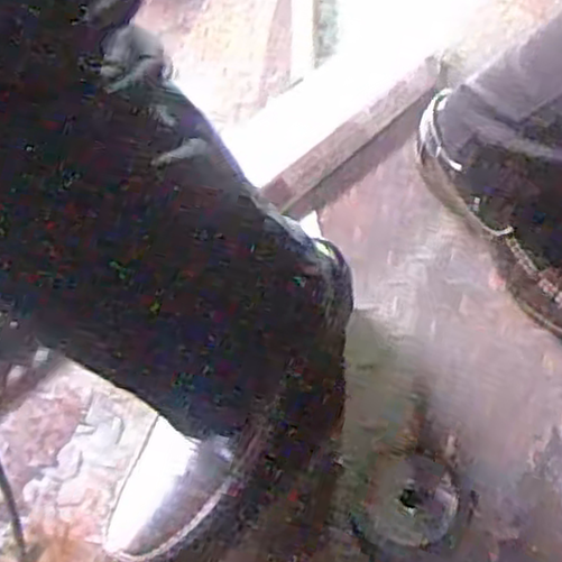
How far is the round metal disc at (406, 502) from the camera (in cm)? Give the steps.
Edge pixels: (351, 511), (459, 510)
Real size ≈ 8.1 cm
Size in the image = √((459 - 351)² + (511 - 510)²) = 108 px
Focal length ≈ 820 px
Distance = focal length · real size / size in the image = 820 · 8.1 / 108 = 61.5 cm
